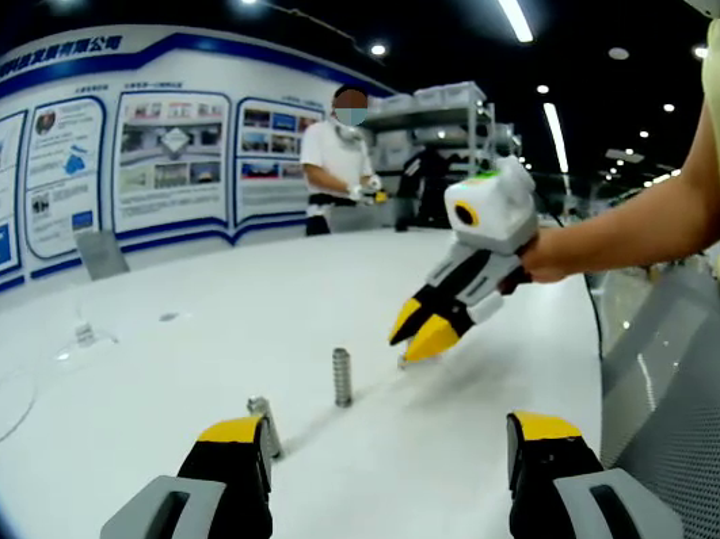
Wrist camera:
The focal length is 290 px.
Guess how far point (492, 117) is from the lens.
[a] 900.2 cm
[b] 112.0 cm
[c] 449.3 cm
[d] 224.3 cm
d
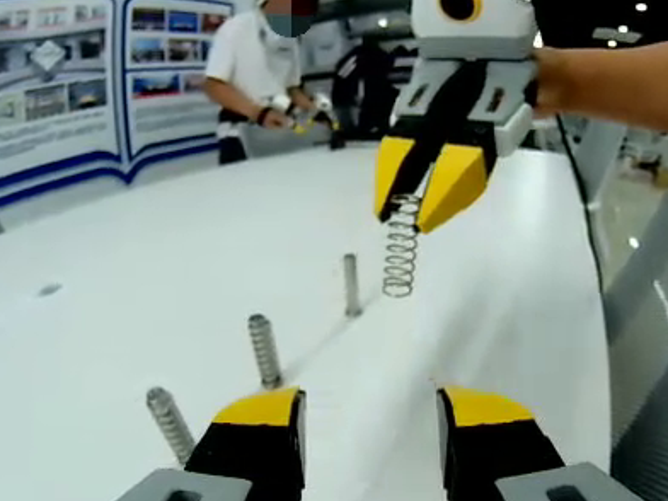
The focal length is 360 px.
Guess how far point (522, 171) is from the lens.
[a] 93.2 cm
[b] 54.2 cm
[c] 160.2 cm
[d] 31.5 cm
a
